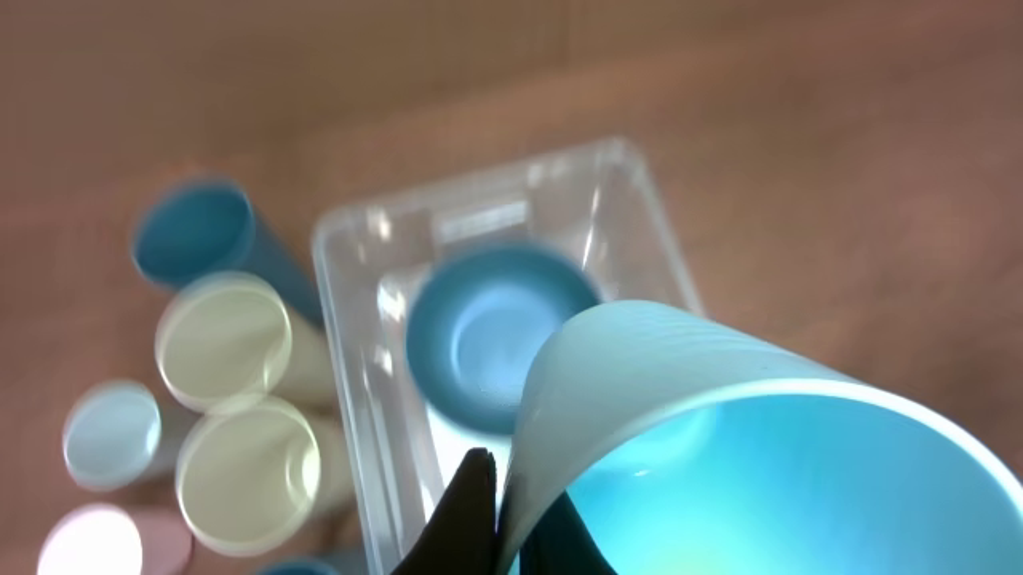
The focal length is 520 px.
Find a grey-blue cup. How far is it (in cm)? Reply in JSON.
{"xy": [499, 297], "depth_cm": 48.7}
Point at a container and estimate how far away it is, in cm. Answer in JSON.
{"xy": [569, 200], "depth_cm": 46.5}
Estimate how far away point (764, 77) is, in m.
0.612
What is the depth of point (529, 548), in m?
0.065
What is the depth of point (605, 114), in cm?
59.9
